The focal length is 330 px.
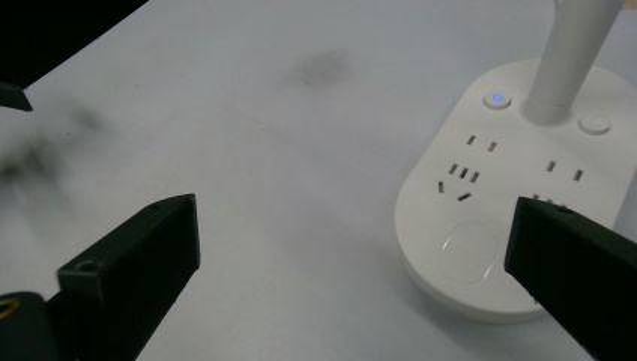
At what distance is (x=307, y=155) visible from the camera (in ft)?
0.871

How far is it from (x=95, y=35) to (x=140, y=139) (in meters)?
0.371

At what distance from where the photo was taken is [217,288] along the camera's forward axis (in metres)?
0.226

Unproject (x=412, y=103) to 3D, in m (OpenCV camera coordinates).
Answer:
(0.076, -0.062, 0.263)

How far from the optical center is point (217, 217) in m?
0.259

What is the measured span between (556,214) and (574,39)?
0.376ft

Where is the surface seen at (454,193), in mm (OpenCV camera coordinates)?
(76, 7, 181)

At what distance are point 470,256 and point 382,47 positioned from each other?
0.729ft

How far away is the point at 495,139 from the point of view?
0.192 metres

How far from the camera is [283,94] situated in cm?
31.6

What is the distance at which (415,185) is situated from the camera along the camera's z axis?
19.1 centimetres

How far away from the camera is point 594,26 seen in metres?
0.139

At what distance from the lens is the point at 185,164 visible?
30.2 centimetres

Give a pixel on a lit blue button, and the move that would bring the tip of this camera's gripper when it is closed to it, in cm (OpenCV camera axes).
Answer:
(496, 98), offset (10.4, -5.8, 9.3)

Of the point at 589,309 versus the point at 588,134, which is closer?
the point at 589,309

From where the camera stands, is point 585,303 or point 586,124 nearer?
point 585,303

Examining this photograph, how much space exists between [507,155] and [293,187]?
0.474ft

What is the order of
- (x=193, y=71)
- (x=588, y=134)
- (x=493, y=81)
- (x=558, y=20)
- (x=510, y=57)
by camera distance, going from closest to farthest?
(x=558, y=20)
(x=588, y=134)
(x=493, y=81)
(x=510, y=57)
(x=193, y=71)
